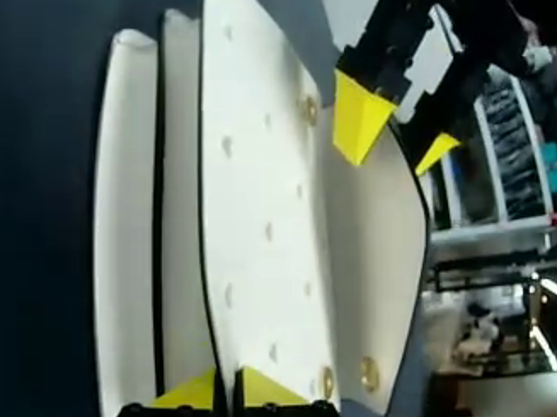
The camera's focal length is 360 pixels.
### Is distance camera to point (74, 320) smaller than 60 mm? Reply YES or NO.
NO

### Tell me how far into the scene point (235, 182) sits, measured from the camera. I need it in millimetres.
I'd estimate 123 mm.

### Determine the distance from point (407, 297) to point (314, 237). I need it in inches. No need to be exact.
2 in or so.

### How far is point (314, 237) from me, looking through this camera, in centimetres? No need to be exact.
The camera is 18 cm from point (314, 237).

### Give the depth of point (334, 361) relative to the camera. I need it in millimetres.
That's 180 mm.

